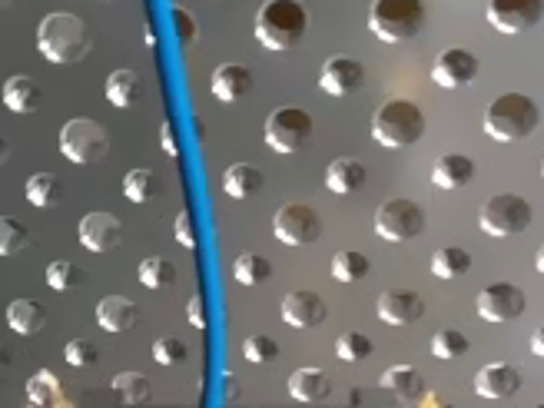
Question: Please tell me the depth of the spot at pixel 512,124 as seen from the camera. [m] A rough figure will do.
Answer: Roughly 0.19 m.

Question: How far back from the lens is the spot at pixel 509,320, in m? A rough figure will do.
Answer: Roughly 0.21 m.

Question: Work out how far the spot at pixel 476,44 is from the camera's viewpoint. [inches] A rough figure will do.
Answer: Roughly 7 in.

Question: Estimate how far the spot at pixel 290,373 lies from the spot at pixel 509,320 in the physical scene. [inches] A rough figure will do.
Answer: Roughly 2 in.

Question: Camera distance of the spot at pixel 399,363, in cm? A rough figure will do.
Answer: Roughly 21 cm.

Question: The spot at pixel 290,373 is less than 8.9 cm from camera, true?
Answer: No.

